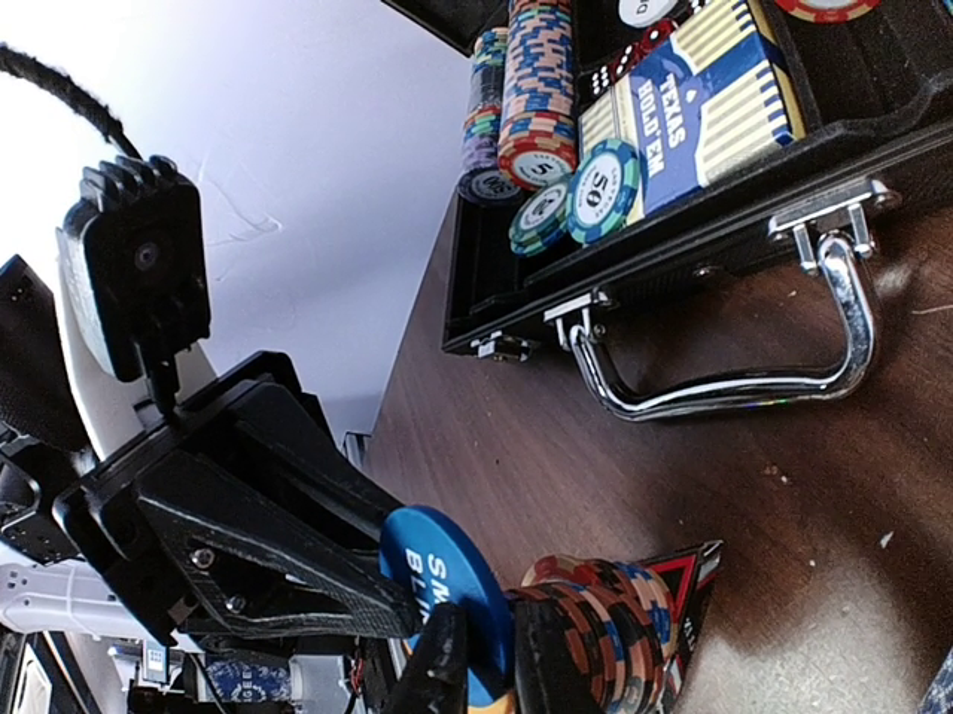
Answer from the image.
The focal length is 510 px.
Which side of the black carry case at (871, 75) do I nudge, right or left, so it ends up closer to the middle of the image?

right

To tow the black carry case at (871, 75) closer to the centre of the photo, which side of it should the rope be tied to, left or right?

left

